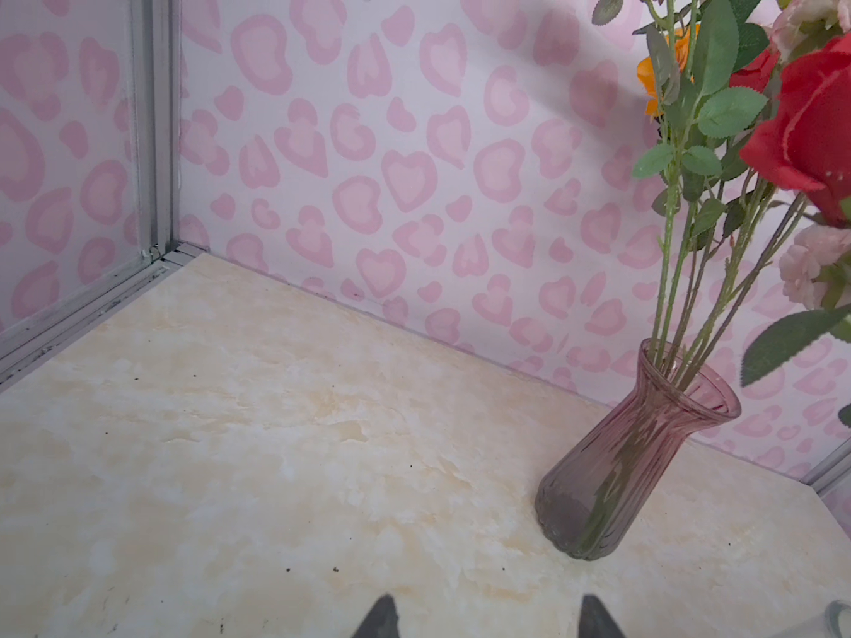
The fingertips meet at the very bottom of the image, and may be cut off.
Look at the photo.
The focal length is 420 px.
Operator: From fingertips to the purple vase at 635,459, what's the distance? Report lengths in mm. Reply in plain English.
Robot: That's about 330 mm.
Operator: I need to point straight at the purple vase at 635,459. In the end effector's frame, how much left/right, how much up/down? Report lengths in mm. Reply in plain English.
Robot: It's 144 mm right and 151 mm down.
